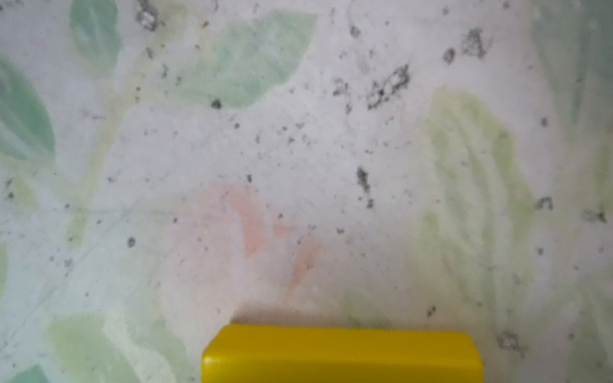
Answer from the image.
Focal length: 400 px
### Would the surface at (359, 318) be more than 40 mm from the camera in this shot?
Yes

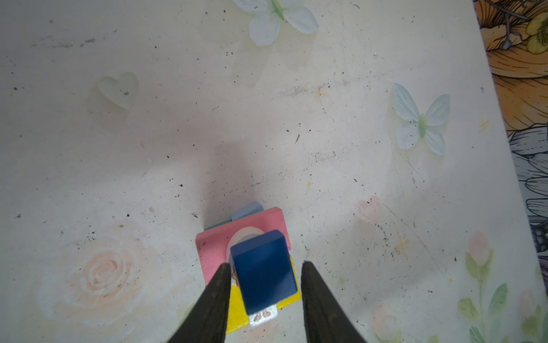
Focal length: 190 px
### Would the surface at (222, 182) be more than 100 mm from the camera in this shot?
Yes

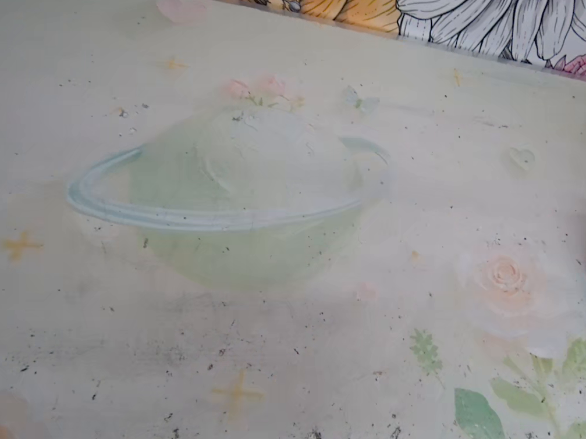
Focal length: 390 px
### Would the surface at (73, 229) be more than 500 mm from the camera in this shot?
No

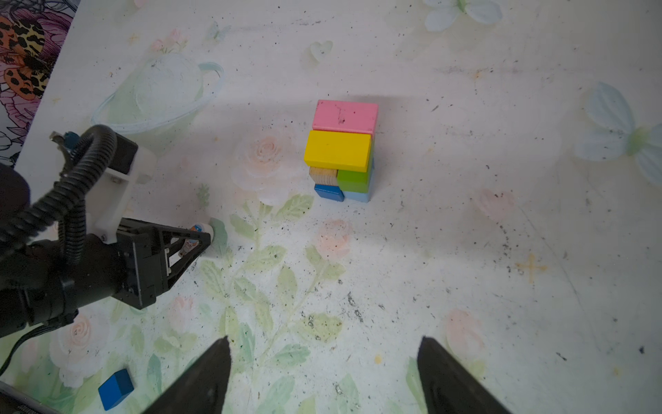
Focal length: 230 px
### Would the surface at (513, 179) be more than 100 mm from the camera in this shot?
Yes

